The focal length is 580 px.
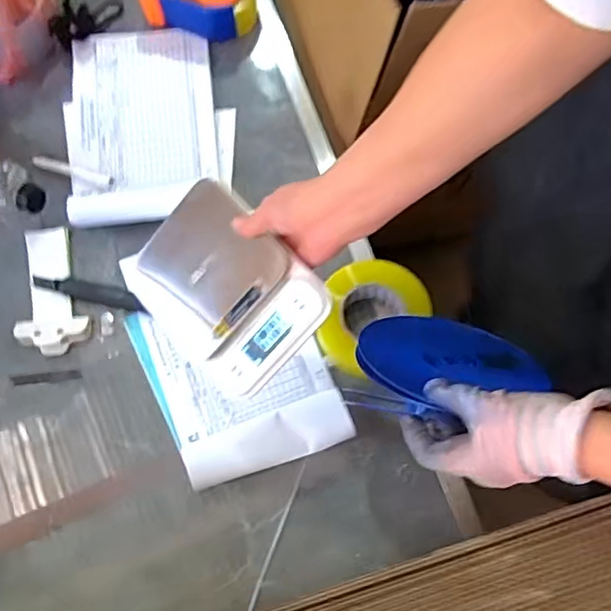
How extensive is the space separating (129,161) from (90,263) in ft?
0.521

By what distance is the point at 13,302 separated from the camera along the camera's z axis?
2.497 feet

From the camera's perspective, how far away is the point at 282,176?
0.838 m

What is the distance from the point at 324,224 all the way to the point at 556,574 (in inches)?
13.03

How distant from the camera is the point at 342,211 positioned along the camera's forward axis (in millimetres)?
474

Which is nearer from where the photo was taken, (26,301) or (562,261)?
(562,261)

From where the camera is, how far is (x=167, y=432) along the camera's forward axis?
0.713 m

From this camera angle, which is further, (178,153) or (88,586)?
(178,153)

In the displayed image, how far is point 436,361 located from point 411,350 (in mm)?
26

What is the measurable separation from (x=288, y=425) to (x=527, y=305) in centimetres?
31.2

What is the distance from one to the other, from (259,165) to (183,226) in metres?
0.279

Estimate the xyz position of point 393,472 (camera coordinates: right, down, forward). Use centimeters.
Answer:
(10.7, 20.8, 69.2)

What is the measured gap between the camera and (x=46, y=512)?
2.203 ft

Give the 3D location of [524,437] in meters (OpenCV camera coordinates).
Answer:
(0.153, 0.096, 0.405)

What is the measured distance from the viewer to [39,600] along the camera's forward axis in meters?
0.629

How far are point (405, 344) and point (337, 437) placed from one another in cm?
18.1

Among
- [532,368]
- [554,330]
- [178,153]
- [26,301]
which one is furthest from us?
[178,153]

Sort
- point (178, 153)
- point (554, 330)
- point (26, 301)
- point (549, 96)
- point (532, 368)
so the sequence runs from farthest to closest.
point (178, 153) → point (26, 301) → point (554, 330) → point (532, 368) → point (549, 96)

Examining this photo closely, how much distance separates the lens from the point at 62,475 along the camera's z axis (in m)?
0.688

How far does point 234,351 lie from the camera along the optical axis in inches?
22.11

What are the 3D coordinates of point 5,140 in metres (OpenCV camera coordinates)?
(-0.432, -0.230, 0.839)

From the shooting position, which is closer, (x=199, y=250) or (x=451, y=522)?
(x=199, y=250)

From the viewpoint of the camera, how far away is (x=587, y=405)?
400mm
